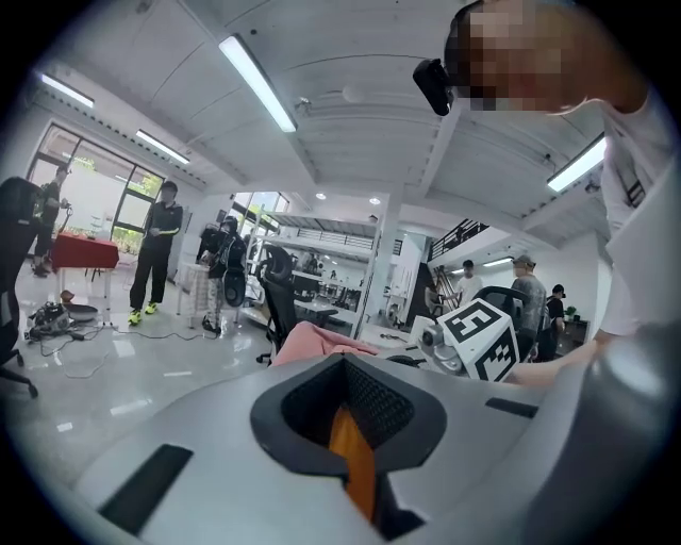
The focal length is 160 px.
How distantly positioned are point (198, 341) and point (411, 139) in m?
3.493

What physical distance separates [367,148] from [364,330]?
230.9cm

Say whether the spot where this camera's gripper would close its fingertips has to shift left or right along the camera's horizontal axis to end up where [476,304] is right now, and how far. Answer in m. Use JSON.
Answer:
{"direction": "right", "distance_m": 0.151}

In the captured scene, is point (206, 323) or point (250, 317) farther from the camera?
point (250, 317)

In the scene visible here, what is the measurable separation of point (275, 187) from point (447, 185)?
3.318 m

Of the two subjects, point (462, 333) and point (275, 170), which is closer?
point (462, 333)

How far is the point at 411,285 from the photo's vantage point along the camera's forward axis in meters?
4.249

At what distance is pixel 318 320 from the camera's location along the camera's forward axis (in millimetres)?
1474

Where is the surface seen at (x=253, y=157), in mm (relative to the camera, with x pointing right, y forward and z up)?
(-1612, 2383, 2163)

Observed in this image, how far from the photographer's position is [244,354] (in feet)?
5.157

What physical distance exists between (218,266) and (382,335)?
78.15 inches

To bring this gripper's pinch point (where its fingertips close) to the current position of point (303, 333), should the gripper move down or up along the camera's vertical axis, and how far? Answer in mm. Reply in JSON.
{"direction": "down", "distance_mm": 129}

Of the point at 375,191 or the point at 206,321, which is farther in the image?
the point at 375,191

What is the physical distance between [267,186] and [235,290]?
256.0 cm

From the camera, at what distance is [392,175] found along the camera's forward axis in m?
2.313

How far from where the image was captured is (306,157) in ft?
7.365

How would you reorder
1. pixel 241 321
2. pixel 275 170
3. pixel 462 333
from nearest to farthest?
pixel 462 333 < pixel 241 321 < pixel 275 170

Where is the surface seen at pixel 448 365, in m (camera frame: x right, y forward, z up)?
(0.109, 0.132, -0.094)

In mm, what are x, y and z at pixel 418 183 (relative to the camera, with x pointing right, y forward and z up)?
(1292, 2312, 1492)

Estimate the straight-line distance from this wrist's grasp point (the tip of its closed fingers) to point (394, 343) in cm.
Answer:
125.1

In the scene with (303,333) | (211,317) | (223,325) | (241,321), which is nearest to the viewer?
(303,333)

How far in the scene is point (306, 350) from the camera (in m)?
0.414

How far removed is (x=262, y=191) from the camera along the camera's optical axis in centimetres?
325.9

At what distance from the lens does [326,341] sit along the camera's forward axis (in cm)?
47.2

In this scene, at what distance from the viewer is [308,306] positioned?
212.1cm

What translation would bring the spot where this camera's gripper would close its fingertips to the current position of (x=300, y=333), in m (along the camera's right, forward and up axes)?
(-0.129, 0.351, -0.129)

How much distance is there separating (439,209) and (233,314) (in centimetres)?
393.7
